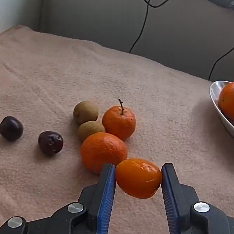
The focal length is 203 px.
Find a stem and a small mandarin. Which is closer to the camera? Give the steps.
Stem: at (122, 108), depth ≈ 21.0 cm
Small mandarin: at (138, 178), depth ≈ 10.9 cm
Compare the depths: 10.9 < 21.0
Closer: small mandarin
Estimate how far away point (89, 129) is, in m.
0.19
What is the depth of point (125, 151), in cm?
17.4
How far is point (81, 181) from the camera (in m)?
0.17
